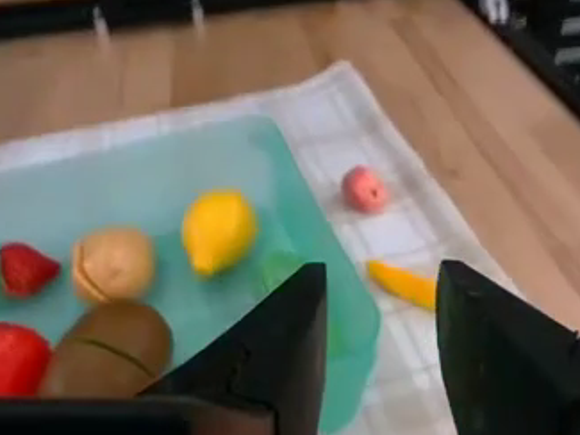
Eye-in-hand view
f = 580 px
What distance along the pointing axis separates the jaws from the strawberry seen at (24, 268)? 194mm
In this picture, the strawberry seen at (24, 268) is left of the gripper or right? left
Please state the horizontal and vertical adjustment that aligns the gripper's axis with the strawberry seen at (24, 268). 185mm left, 97mm down
